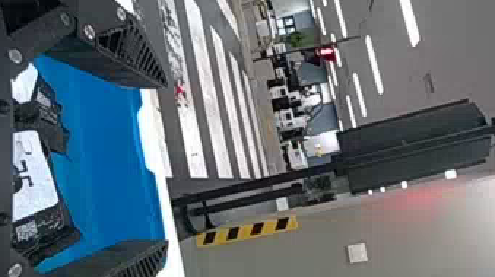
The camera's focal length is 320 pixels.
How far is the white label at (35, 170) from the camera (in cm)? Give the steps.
Physical size ≈ 6.6 cm
Edges: (35, 131), (35, 212)
Size in pixels = 212 − 131 = 81 px
Depth = focal length × physical size / size in pixels = 320 × 6.6 / 81 = 26.1 cm
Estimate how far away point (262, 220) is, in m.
2.430
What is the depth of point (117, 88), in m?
0.394
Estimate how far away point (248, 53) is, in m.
6.960
